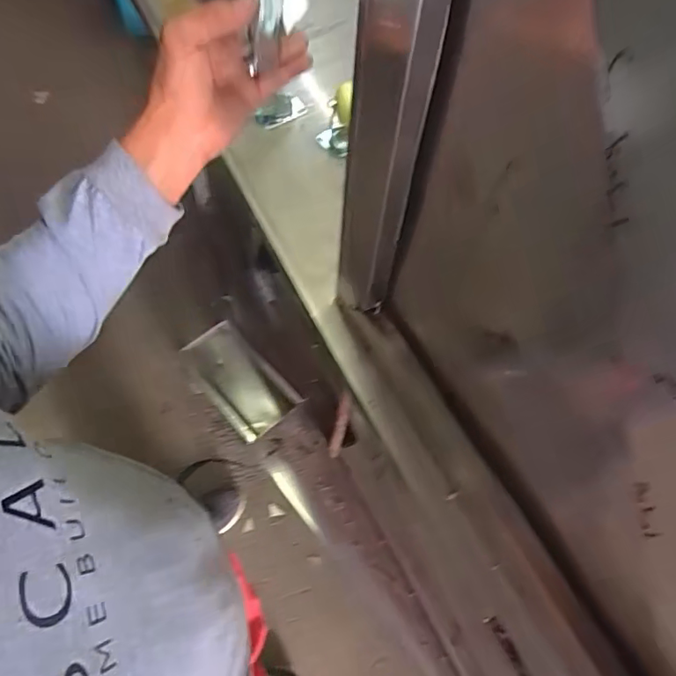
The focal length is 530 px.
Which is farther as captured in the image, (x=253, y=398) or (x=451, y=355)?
(x=253, y=398)

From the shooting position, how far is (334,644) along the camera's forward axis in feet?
4.155

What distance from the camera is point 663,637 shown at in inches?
20.50

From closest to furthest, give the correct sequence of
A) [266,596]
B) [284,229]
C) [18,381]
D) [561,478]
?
[18,381] < [561,478] < [284,229] < [266,596]

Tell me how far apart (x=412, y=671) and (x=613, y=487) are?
0.883 m

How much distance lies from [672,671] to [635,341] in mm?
325

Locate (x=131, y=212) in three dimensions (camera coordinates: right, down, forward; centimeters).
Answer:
(-16.4, -10.0, 42.1)

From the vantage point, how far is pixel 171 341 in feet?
4.456

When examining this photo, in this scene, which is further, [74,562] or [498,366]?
[498,366]

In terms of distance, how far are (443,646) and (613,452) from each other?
2.810 feet

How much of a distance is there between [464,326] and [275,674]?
989 mm

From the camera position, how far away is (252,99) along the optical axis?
1.500 feet

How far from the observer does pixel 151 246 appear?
449 mm

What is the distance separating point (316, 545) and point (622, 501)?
0.921m

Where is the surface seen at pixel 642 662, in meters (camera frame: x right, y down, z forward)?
(0.297, 0.316, 0.515)

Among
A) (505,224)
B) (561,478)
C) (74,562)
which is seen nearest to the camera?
(74,562)

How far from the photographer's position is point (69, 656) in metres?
0.231

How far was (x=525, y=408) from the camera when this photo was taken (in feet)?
2.048

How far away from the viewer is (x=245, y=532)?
135.3 centimetres

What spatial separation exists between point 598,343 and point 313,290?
39.2 centimetres

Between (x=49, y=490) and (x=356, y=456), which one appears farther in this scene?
(x=356, y=456)

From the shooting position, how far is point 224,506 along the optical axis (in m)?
1.325

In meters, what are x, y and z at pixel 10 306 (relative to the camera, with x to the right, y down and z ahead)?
(-0.244, -0.023, 0.393)
